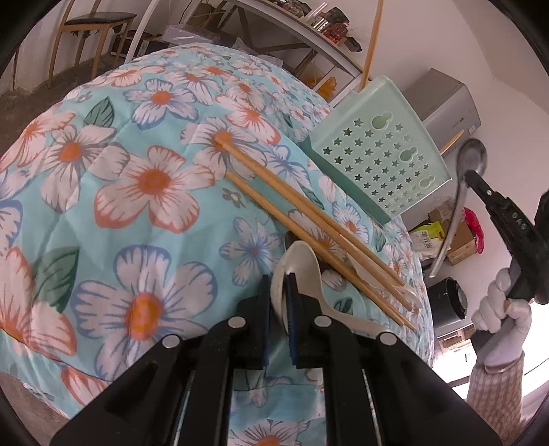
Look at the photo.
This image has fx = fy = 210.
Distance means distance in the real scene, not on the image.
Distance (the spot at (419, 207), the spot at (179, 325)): 242 centimeters.
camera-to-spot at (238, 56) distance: 31 centimeters.
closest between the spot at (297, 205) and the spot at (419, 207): The spot at (297, 205).
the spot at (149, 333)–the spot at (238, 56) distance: 46 centimeters.
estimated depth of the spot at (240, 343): 7 centimeters.
